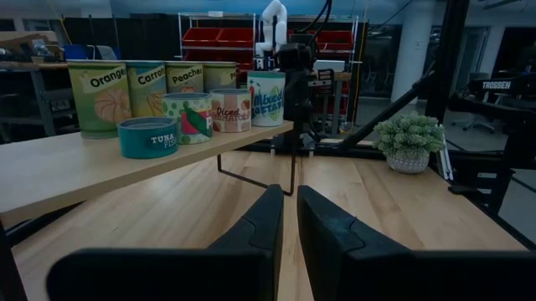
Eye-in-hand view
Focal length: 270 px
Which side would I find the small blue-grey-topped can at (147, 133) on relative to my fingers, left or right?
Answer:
left
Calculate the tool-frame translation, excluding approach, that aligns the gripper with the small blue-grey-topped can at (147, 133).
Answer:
141 millimetres to the left; 24 millimetres down
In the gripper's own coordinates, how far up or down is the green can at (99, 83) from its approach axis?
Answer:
22 millimetres up
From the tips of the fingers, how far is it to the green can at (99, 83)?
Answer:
338 millimetres
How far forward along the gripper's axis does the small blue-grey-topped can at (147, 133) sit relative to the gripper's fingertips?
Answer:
181 millimetres
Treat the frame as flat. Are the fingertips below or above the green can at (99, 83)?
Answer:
below
